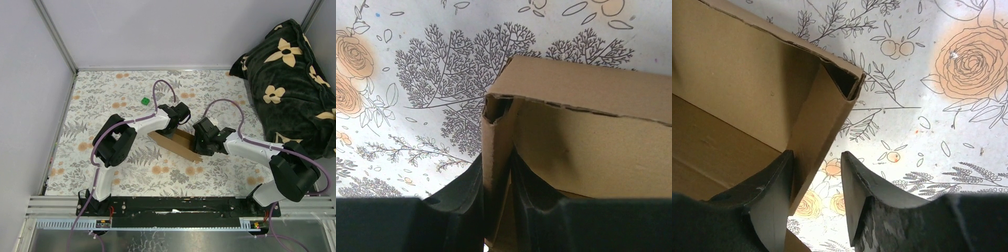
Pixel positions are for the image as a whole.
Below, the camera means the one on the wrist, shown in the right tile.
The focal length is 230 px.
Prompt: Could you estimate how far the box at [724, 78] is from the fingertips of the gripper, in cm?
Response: 9.5

